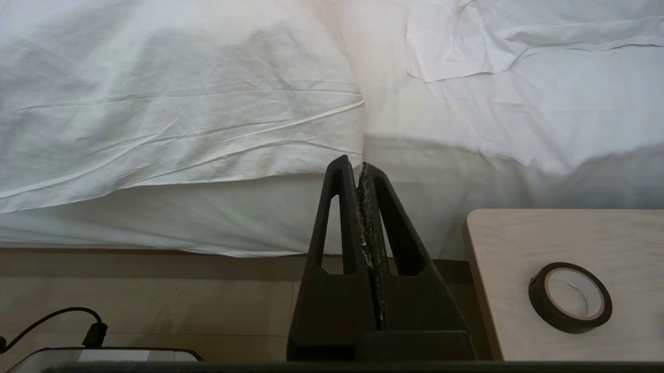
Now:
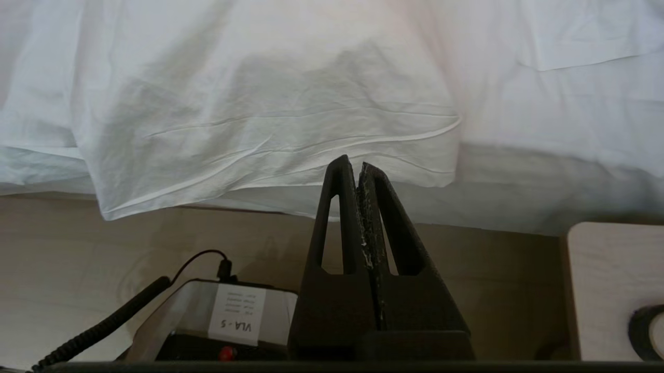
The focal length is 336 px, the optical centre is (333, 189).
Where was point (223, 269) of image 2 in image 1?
[93, 335]
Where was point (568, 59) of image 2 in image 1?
[446, 73]
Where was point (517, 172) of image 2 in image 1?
[417, 168]
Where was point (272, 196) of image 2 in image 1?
[171, 218]
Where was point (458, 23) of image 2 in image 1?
[359, 46]
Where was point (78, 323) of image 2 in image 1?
out of view
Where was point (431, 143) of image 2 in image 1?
[339, 120]
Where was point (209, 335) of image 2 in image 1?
out of view
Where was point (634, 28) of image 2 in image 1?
[487, 54]
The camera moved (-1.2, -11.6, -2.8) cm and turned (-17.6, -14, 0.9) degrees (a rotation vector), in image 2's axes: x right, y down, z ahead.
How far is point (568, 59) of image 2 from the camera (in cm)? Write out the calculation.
Same point in image 1: (446, 73)
Lens distortion: small
Corrected for the turn = (446, 73) rotated by (17.6, 14, -0.9) degrees = (580, -94)
Shift in y = -94 - 59 = -153 px
Pixels from centre = -94 - 189 = -283 px
Depth = (focal length · move down - pixels from centre · move ahead) / shift = (336 · (-11.6) - (-283) · (-2.8)) / (-153) = (-3897.6 - 792.4) / (-153) = -4690 / (-153) = 30.7 cm
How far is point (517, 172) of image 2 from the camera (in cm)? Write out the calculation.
Same point in image 1: (417, 168)
Lens distortion: small
Corrected for the turn = (417, 168) rotated by (17.6, 14, -0.9) degrees = (522, 48)
Shift in y = 48 - 172 = -124 px
Pixels from centre = 48 - 189 = -141 px
Depth = (focal length · move down - pixels from centre · move ahead) / shift = (336 · (-11.6) - (-141) · (-2.8)) / (-124) = (-3897.6 - 394.8) / (-124) = -4292.4 / (-124) = 34.6 cm
